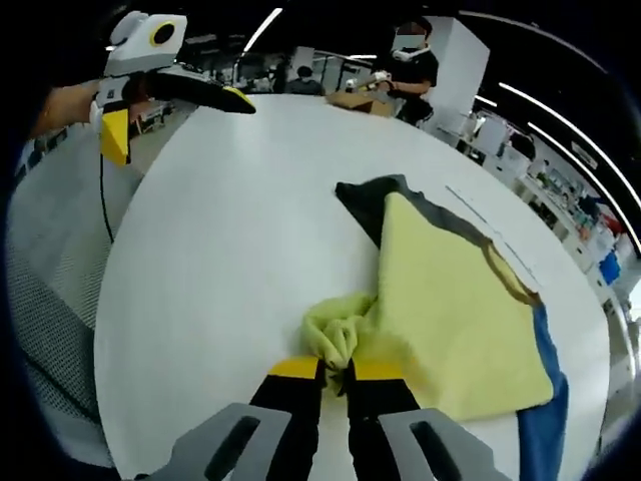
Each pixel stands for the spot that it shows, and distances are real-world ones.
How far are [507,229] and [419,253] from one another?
0.325 m

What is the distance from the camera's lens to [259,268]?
168 mm

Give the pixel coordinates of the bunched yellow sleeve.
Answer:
(336, 331)

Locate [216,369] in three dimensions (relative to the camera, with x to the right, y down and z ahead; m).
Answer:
(-0.072, 0.070, 0.108)

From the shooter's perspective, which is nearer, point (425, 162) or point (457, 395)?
point (457, 395)

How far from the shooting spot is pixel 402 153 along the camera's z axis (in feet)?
1.575

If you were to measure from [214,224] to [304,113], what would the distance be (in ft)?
2.257

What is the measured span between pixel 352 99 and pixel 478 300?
3.876ft

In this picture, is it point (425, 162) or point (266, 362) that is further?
point (425, 162)

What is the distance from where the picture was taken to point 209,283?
148mm

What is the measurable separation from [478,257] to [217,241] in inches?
11.97

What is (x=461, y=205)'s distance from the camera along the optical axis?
0.342 meters

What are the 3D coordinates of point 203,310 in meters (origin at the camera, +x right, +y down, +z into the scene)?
(-0.092, 0.038, 0.132)

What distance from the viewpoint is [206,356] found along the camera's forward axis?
11.1 cm

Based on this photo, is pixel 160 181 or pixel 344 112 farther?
pixel 344 112

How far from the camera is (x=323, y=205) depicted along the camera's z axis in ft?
0.796

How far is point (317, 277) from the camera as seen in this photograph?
172 mm

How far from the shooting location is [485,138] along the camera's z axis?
5.030ft
